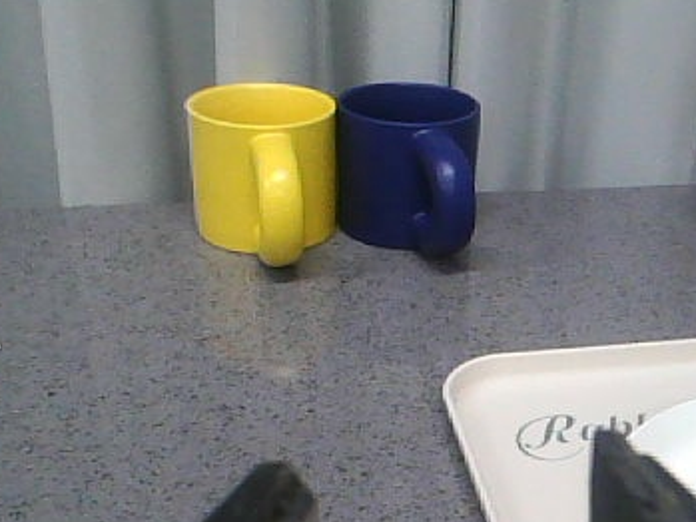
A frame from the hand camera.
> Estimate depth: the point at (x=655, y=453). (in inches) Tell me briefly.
The camera sees the point at (x=655, y=453) at a depth of 15.5 in.
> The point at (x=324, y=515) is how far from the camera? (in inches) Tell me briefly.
The distance between the lens and the point at (x=324, y=515) is 15.1 in.
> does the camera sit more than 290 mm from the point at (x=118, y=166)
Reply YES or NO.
YES.
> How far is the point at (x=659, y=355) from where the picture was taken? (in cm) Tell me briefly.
The point at (x=659, y=355) sits 47.3 cm from the camera.
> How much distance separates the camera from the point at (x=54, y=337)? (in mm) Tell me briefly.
From the lens, the point at (x=54, y=337) is about 515 mm away.
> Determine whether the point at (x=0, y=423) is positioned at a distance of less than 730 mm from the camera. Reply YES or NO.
YES.
